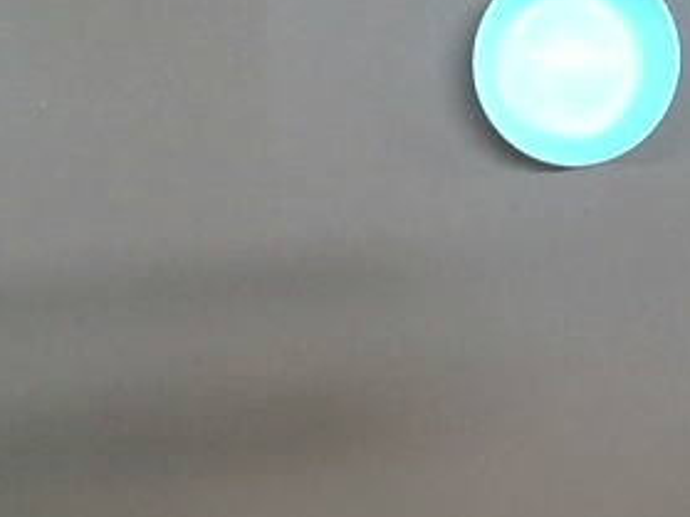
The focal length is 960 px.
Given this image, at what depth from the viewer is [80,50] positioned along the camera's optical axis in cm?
62.5

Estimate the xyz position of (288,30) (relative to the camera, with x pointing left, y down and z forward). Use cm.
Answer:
(3.4, -14.2, 60.6)

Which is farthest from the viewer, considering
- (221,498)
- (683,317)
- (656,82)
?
(221,498)

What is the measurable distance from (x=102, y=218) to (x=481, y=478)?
0.992 ft

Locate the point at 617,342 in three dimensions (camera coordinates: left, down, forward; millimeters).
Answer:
(-177, 55, 609)

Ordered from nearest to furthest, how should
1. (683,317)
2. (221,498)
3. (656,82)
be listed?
(656,82) < (683,317) < (221,498)

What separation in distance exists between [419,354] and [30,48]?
0.316m

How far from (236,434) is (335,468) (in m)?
0.070

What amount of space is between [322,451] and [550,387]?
0.519ft

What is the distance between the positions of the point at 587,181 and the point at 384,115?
13.5 centimetres

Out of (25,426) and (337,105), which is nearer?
(337,105)

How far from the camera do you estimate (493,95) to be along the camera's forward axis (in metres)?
0.582

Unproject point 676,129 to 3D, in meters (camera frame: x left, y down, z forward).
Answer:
(-0.208, -0.081, 0.585)

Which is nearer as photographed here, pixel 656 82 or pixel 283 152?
pixel 656 82

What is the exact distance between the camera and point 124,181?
0.634m

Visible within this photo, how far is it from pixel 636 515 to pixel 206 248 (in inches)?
13.26

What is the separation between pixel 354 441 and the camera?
641 mm

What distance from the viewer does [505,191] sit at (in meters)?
0.605

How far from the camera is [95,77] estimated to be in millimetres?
626

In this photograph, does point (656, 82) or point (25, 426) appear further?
point (25, 426)

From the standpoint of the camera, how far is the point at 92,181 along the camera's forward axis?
2.090ft

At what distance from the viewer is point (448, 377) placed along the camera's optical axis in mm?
627

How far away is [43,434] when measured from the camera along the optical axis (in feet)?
2.190
